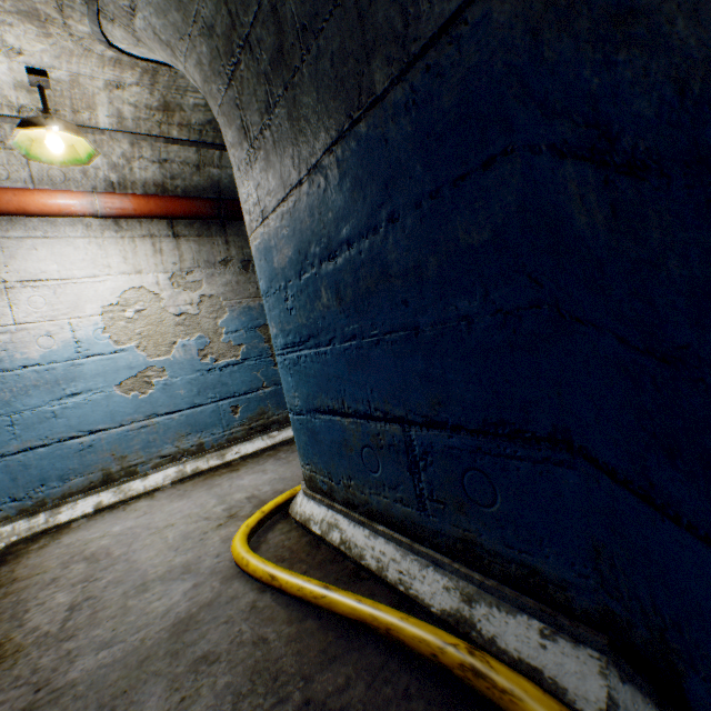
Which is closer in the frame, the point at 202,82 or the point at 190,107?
the point at 202,82

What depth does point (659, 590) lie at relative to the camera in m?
0.70

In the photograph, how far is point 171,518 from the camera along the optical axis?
2441 millimetres

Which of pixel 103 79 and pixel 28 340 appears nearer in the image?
pixel 103 79

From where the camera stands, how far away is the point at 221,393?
3582 mm

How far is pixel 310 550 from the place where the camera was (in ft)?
5.55

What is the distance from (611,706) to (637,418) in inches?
24.8

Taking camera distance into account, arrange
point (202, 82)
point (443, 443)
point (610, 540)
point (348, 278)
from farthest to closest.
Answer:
point (202, 82), point (348, 278), point (443, 443), point (610, 540)

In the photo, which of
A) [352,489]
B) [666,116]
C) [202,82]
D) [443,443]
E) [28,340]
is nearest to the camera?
[666,116]

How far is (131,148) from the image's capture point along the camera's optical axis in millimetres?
2998

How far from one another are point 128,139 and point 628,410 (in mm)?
3786

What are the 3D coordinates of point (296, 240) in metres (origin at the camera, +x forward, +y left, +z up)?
(1.54, 0.26, 0.50)

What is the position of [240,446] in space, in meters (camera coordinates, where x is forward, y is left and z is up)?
(3.61, 1.17, -0.92)

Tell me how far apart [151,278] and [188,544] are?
241 cm

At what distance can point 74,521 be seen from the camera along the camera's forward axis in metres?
2.79

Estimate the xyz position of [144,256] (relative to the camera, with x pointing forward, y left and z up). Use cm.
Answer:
(329, 195, 92)

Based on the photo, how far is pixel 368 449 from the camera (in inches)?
55.9

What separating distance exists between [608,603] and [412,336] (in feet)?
2.56

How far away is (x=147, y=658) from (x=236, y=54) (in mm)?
2441

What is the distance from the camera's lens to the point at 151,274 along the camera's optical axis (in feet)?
10.9

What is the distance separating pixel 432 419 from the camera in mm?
1099

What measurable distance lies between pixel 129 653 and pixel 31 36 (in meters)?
3.23

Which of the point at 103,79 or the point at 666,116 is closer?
the point at 666,116
